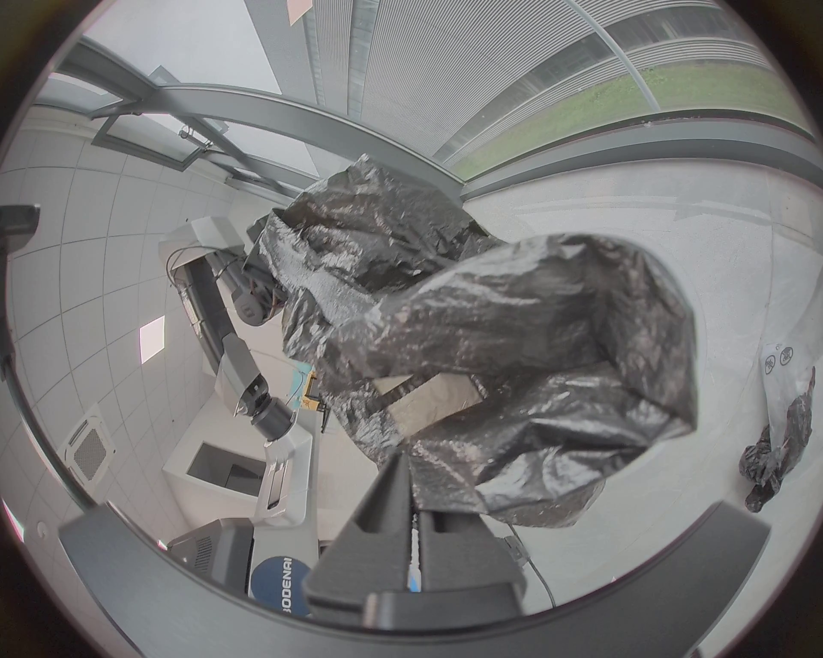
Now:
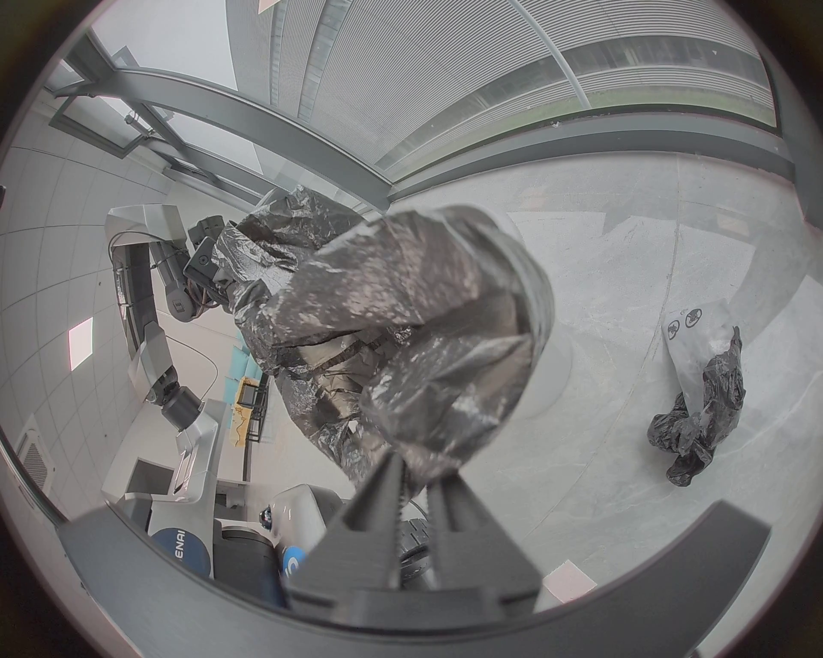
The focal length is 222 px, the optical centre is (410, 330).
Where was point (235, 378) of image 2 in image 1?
[303, 371]
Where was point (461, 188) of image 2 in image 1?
[547, 188]
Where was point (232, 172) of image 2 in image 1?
[293, 179]
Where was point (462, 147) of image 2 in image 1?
[543, 143]
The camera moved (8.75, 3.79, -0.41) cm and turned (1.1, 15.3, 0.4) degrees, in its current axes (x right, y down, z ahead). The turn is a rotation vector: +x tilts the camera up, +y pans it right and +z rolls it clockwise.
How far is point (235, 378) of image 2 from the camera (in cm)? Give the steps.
In image 1: (303, 371)
Lens distortion: too large to triangulate
Estimated depth: about 361.5 cm
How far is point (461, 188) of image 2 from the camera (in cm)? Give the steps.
In image 1: (547, 188)
Lens distortion: too large to triangulate
Estimated depth: about 62.6 cm
